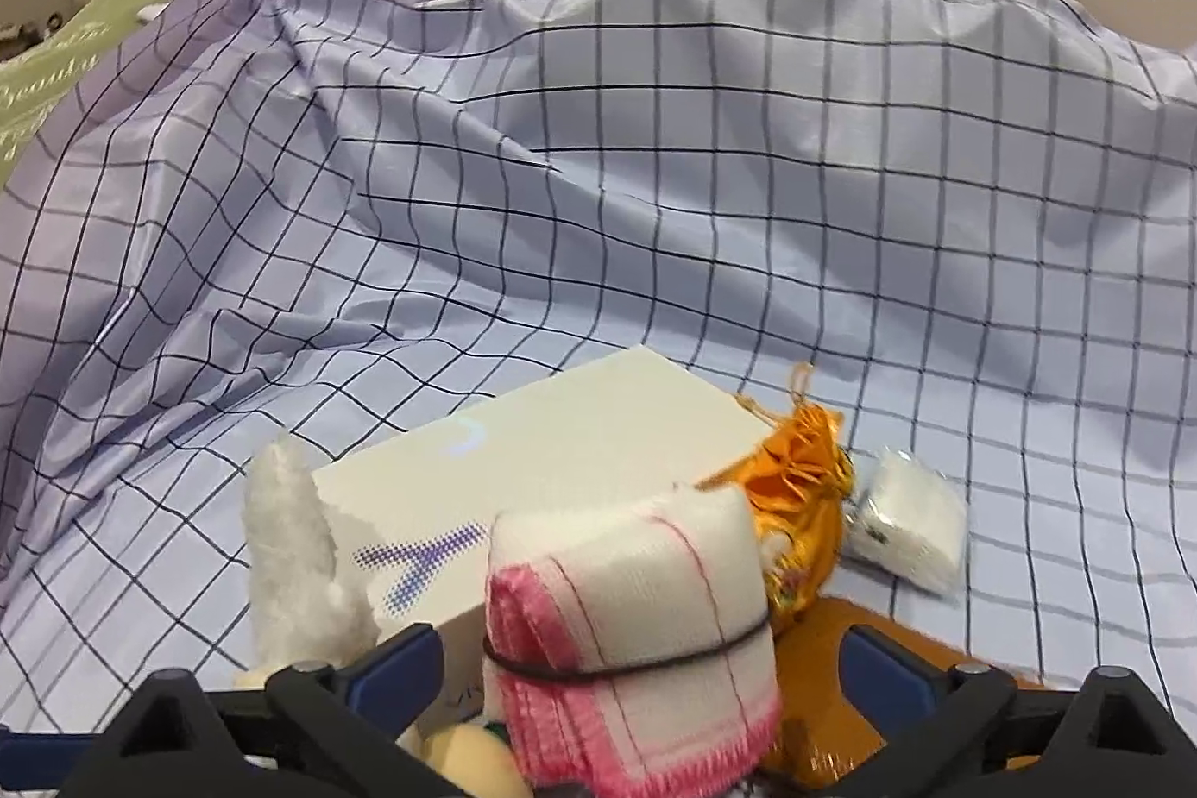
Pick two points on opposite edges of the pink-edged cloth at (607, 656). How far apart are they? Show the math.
Actual span: about 7.7 cm
Endpoints: (486, 674), (771, 633)
Span in pixels = sqrt((771 - 486)^2 + (674 - 633)^2) = 288 px
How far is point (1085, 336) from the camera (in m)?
0.316
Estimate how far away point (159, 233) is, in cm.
27.6
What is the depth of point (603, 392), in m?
0.272
